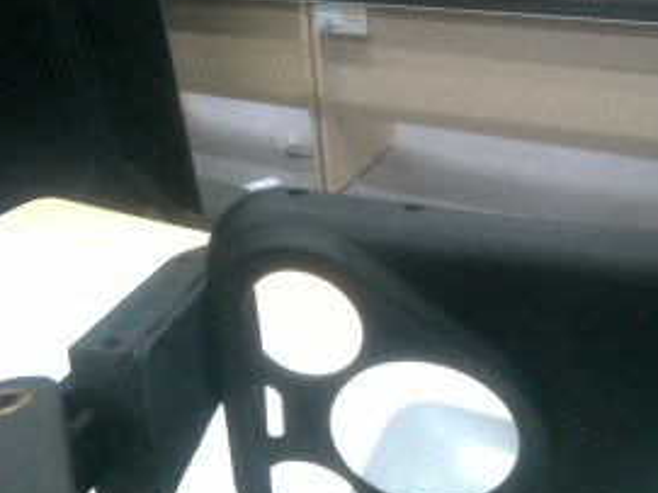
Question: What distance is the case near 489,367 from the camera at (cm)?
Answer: approx. 7.5cm

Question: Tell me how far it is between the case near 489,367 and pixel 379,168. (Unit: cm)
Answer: approx. 206.3cm

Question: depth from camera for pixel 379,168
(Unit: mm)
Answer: approx. 2103mm

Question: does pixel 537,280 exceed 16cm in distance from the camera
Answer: no

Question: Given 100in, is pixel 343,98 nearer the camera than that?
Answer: yes

